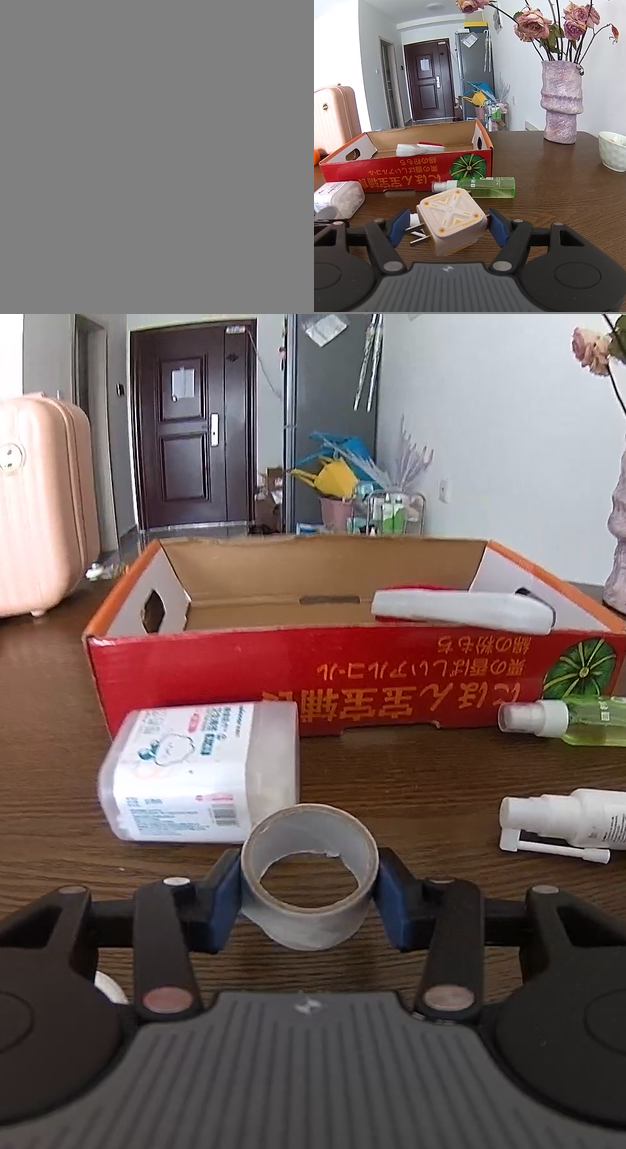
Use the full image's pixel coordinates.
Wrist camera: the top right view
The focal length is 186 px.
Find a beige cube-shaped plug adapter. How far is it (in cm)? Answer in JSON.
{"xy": [452, 222], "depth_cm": 11.5}
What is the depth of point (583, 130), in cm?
60.6
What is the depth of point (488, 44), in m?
2.414
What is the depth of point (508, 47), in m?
1.566
